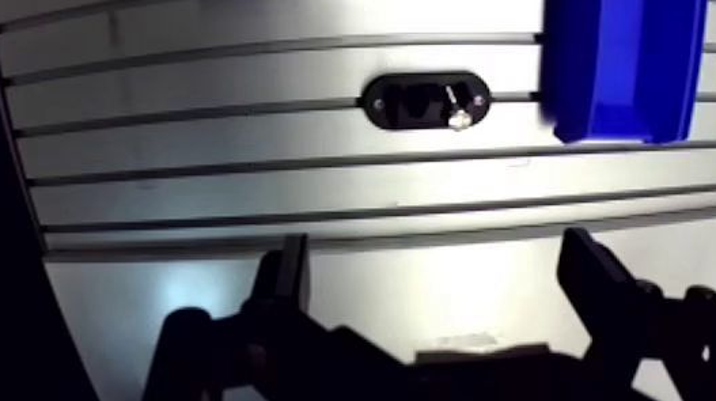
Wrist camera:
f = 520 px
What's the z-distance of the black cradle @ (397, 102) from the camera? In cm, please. Estimated at 39.7 cm.
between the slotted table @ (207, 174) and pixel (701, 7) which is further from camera Probably the slotted table @ (207, 174).
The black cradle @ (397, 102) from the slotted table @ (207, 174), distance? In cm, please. 17.3 cm
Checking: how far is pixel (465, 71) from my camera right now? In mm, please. Estimated at 406 mm.
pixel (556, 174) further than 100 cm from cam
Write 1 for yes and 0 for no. 0
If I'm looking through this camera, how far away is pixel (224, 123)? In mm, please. Roughly 417 mm.
